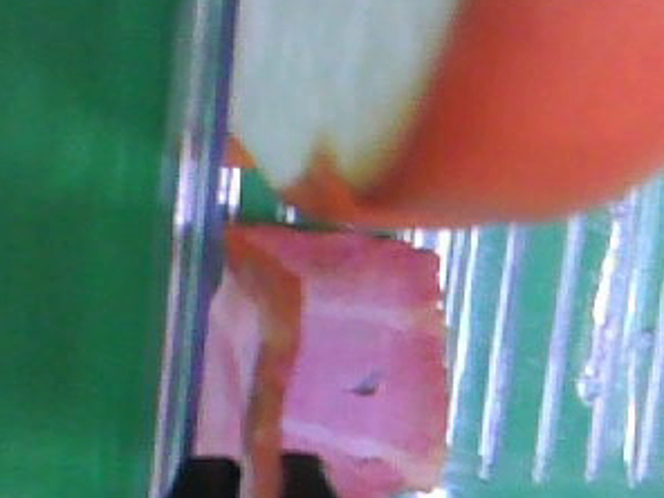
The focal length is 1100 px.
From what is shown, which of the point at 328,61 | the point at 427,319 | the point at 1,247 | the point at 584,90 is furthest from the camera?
the point at 427,319

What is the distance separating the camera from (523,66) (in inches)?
2.35

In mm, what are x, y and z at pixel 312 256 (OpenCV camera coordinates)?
(-3, 1, 184)

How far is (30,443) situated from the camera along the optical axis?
17.6 cm

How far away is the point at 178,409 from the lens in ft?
0.599

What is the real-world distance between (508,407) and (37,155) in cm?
9.7

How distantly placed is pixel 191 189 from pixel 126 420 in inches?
1.57

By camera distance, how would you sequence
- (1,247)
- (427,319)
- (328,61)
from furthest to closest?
(427,319), (1,247), (328,61)

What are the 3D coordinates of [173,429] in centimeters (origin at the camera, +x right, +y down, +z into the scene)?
(-2.6, 3.0, 18.3)

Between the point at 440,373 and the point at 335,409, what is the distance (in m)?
0.021

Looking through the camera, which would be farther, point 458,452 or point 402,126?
point 458,452

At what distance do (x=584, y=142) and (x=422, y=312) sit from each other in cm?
13.1

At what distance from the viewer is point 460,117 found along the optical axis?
6.3cm

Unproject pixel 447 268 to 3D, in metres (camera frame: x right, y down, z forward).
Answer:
(0.020, 0.003, 0.198)

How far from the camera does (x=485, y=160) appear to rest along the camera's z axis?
6.6cm

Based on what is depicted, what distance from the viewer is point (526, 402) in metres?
0.208

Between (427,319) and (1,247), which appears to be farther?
(427,319)

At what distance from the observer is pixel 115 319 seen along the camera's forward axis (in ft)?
0.585

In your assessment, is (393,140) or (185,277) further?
(185,277)

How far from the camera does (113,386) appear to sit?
180mm

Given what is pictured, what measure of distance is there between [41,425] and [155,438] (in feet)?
0.063

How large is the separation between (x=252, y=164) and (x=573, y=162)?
0.114 meters

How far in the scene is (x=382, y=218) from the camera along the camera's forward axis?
7.9 centimetres
